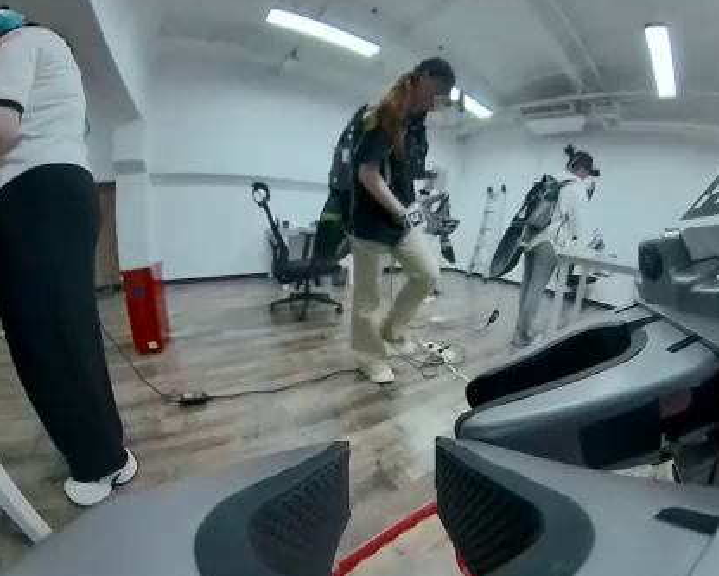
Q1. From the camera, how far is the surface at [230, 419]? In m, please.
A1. 0.96 m.

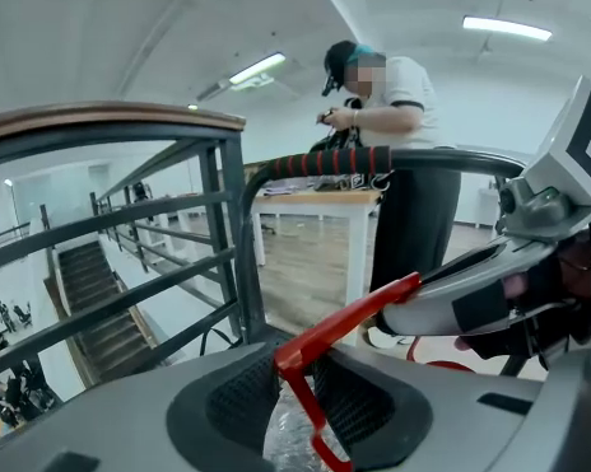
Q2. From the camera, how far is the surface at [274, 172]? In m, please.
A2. 0.32 m.

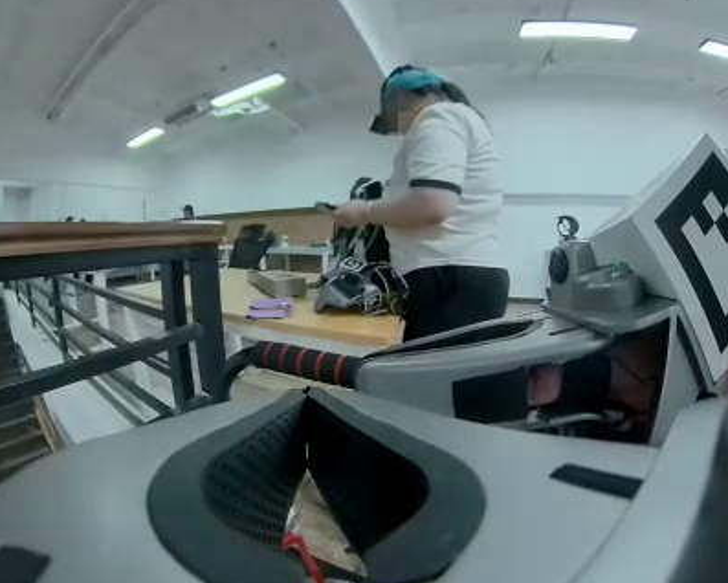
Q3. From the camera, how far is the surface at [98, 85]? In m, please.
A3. 2.23 m.

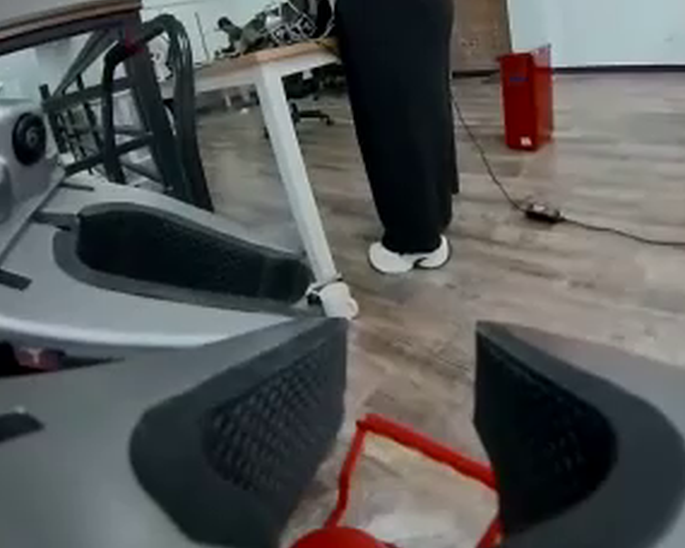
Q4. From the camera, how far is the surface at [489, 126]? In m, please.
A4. 2.17 m.

